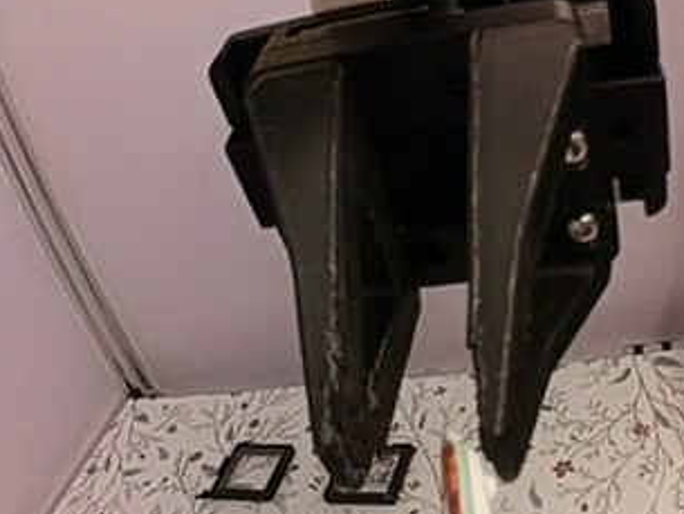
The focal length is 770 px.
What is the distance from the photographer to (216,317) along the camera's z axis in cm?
92.3

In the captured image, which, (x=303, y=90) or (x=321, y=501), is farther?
(x=321, y=501)

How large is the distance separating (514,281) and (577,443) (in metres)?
0.563

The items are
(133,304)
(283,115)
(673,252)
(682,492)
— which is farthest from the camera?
(133,304)

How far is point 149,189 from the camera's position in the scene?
85.6 centimetres

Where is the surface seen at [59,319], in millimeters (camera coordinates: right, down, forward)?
(-355, 76, 916)

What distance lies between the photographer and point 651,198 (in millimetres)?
167

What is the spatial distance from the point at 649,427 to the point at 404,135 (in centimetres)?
54.0

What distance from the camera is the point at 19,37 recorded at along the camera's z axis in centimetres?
80.4

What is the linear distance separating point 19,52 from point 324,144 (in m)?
0.799

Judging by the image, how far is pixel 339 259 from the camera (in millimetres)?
128

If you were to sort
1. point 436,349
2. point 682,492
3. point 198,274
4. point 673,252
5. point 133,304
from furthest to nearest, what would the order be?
1. point 133,304
2. point 198,274
3. point 436,349
4. point 673,252
5. point 682,492

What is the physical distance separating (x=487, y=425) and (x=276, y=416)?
73.1cm

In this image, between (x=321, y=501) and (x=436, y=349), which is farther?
(x=436, y=349)

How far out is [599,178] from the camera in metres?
0.159

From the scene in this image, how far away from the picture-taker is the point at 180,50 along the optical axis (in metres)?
0.754

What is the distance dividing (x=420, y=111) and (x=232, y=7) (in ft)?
2.000

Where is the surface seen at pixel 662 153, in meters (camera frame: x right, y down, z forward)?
(0.071, -0.024, 0.160)

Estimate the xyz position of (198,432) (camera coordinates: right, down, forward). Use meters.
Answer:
(-0.164, 0.194, 0.838)

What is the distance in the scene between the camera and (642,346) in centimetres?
72.6

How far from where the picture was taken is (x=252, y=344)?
930 millimetres

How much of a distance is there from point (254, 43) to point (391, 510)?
53.8cm

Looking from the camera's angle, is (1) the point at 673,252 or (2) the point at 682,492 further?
(1) the point at 673,252
